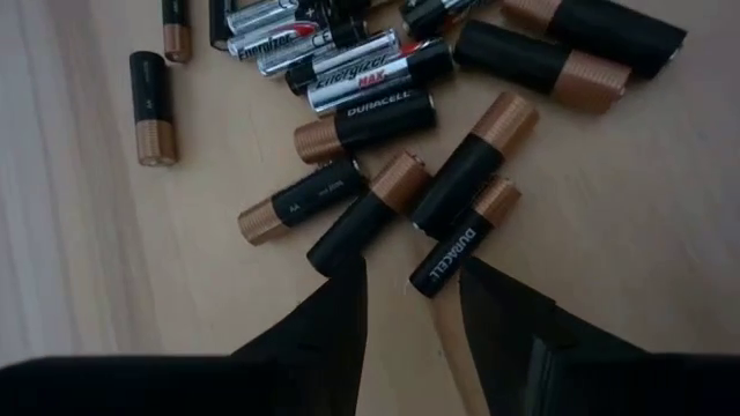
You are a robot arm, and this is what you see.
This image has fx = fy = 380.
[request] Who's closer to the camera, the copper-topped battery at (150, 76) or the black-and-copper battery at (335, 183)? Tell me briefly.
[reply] Going with the black-and-copper battery.
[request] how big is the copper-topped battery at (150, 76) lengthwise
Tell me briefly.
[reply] I'd guess 5.0 centimeters.
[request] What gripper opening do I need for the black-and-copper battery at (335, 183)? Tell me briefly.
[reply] My estimate is 1.3 centimeters.
